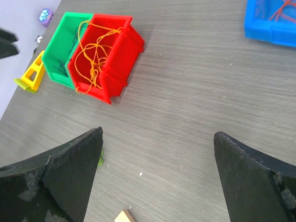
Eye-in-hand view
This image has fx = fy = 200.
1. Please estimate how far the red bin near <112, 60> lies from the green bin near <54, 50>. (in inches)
about 8.4 in
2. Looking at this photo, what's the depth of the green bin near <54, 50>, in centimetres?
about 52.8 cm
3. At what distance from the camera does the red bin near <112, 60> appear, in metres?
about 0.409 m
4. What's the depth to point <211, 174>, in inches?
about 12.3 in
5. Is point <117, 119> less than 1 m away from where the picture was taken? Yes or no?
yes
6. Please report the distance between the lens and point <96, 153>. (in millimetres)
about 140 mm
